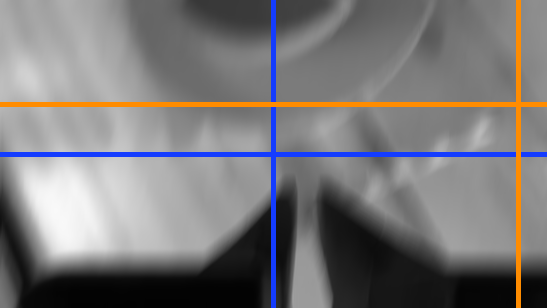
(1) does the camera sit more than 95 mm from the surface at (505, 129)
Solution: yes
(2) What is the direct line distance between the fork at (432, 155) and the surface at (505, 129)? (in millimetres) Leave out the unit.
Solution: 50
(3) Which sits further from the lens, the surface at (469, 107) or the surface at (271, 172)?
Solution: surface at (271, 172)
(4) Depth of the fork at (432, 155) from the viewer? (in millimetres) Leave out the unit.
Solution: 221
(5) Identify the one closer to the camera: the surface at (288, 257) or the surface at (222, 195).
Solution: surface at (288, 257)
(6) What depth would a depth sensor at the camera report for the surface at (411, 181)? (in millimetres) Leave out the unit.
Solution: 227
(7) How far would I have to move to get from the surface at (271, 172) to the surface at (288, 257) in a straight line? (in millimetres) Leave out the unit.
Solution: 197
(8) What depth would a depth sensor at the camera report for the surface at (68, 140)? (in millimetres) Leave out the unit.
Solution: 334
